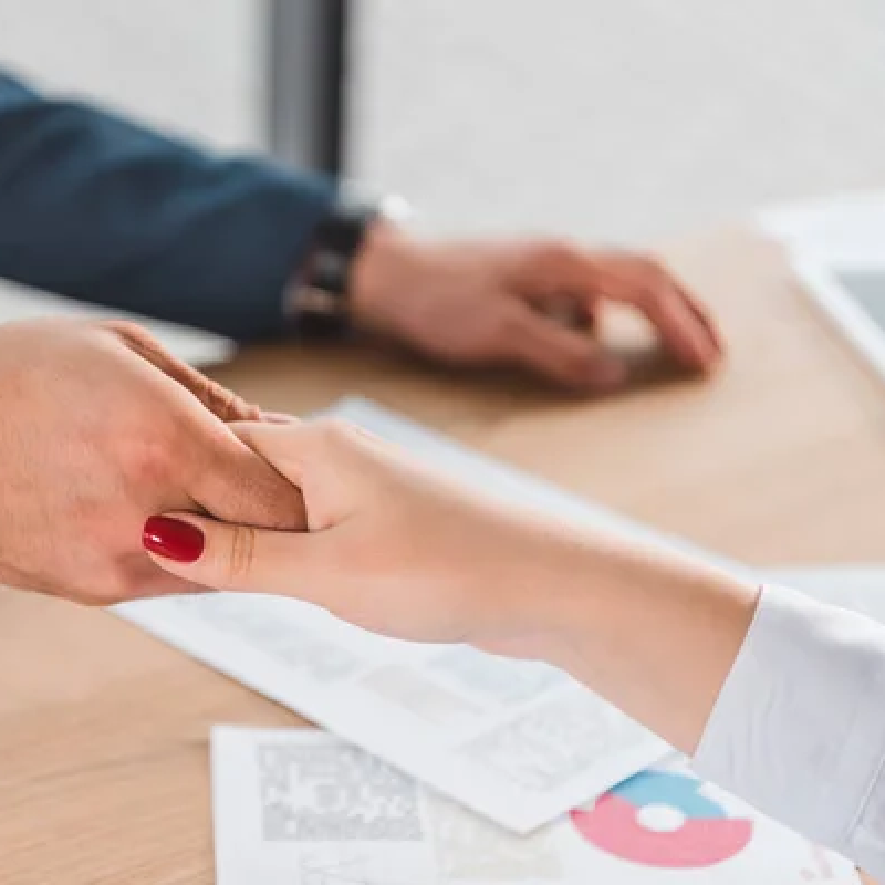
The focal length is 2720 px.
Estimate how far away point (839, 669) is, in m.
0.956
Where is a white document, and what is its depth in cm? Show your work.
Position in the image: (423, 684)
Edges: (127, 605), (658, 759)
Apparent size = sqrt((658 - 127)^2 + (759 - 605)^2) = 553 px
Physical size ≈ 21.7 cm
Distance = focal length * physical size / apparent size = 2720 * 21.7 / 553 = 106.7 cm
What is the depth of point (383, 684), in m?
1.078
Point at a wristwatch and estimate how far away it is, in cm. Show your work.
Position in the image: (335, 266)
Edges: (302, 335), (368, 200)
Apparent size = sqrt((368 - 302)^2 + (335 - 200)^2) = 150 px
Physical size ≈ 7.6 cm
Distance = focal length * physical size / apparent size = 2720 * 7.6 / 150 = 137.8 cm
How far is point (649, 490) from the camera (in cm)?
123.4
